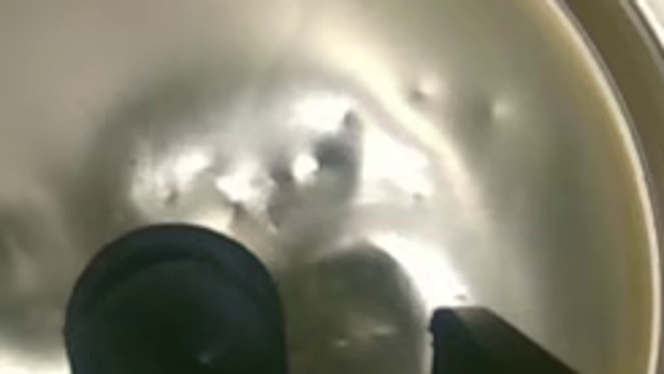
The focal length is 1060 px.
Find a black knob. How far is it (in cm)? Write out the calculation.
Position in the image: (172, 350)
Opposite edges: (71, 367), (285, 337)
Span in the image = sqrt((285 - 71)**2 + (367 - 337)**2) = 216 px
Actual span ~ 2.3 cm
Depth = focal length * actual span / span in the image = 1060 * 2.3 / 216 = 11.3 cm
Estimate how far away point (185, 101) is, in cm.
13.5
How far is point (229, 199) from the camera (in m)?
0.135
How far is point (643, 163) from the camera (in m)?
0.142
